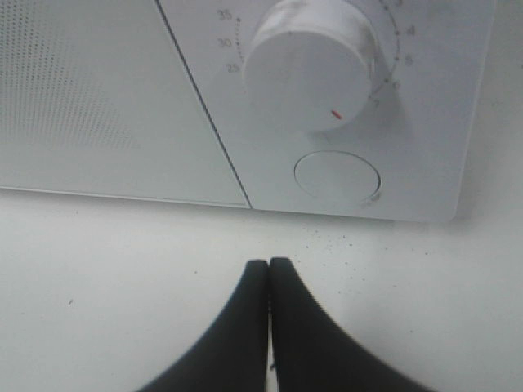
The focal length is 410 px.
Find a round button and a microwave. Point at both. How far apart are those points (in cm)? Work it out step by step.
Round button: at (337, 175), depth ≈ 15.9 cm
Microwave: at (311, 106), depth ≈ 11.6 cm
Gap across the image ≈ 2.4 cm
Depth gap = 15.9 − 11.6 = 4.3 cm
Total distance = √(gap across the image² + depth gap²) = √(2.4² + 4.3²) = 4.9 cm
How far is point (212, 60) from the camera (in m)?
0.132
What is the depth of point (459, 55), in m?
0.109
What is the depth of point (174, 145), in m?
0.174
